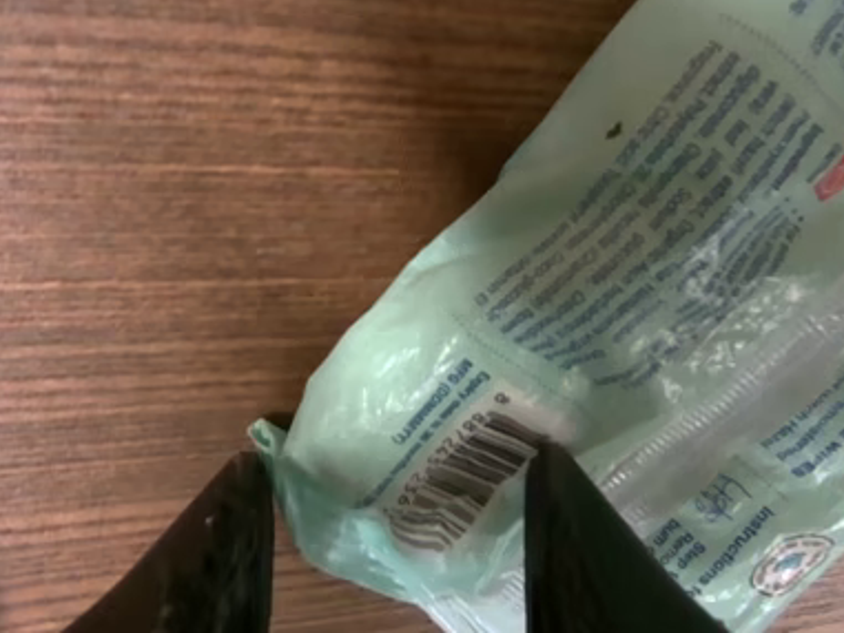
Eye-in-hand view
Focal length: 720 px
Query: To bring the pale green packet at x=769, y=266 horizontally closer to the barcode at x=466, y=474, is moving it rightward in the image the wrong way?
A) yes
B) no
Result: A)
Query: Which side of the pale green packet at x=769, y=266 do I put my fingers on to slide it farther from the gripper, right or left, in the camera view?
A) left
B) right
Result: A)
